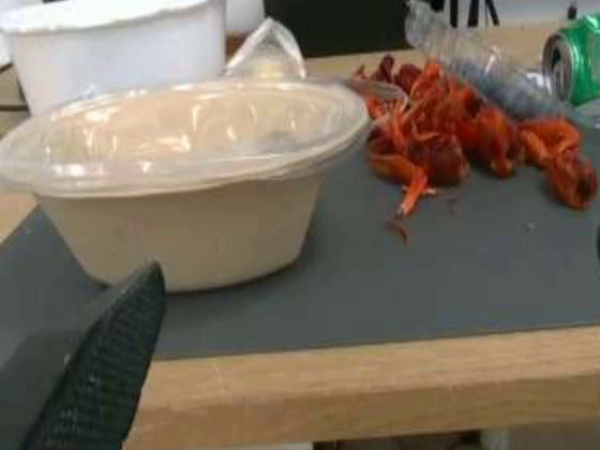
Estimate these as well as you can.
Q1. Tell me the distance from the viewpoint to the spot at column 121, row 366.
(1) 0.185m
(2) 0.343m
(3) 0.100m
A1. (3) 0.100m

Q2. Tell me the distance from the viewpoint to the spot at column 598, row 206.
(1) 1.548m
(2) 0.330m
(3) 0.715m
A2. (2) 0.330m

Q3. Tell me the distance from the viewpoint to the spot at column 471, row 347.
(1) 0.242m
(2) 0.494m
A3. (1) 0.242m

